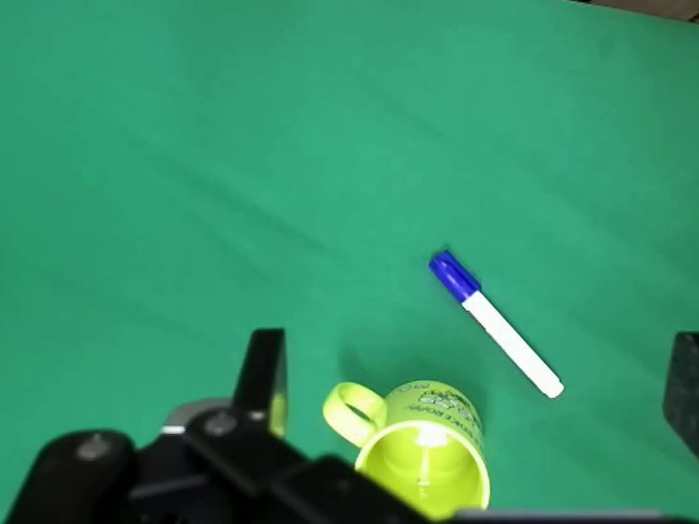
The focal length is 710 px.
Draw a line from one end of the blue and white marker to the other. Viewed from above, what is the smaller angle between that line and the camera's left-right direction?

47°

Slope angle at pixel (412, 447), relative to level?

7°

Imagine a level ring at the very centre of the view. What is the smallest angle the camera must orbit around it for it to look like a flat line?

78°

